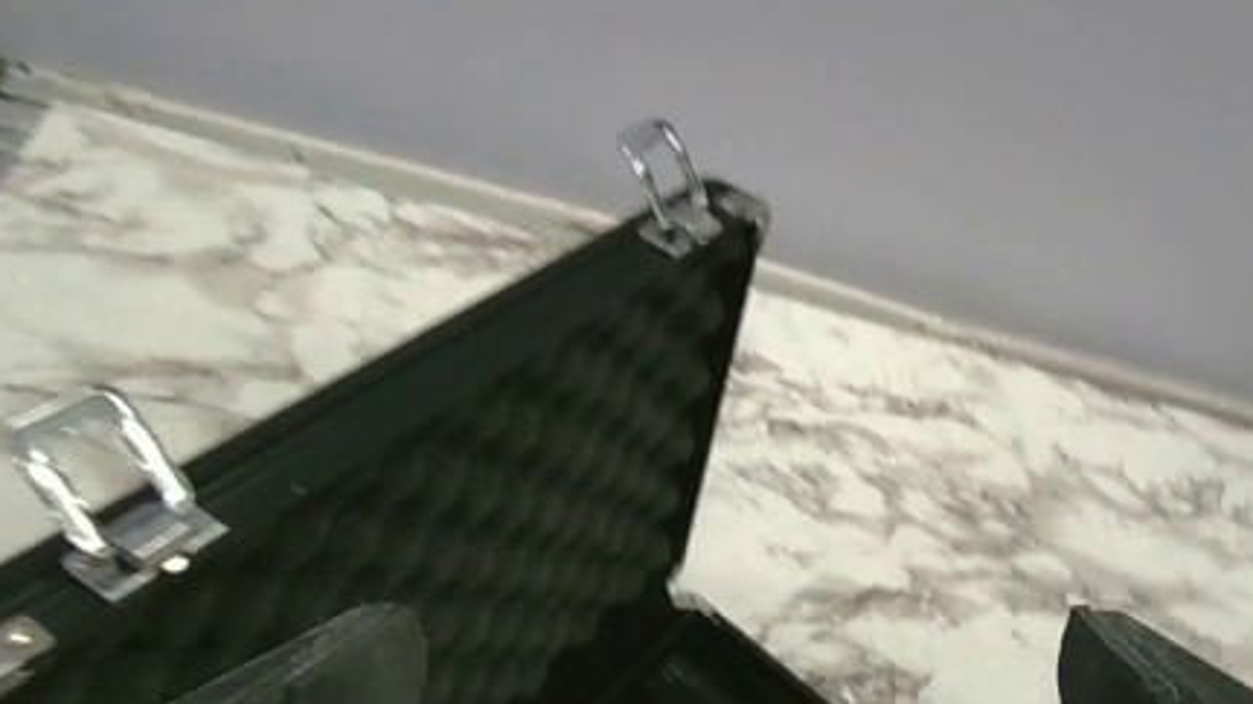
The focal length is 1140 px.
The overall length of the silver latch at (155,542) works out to 4 cm.
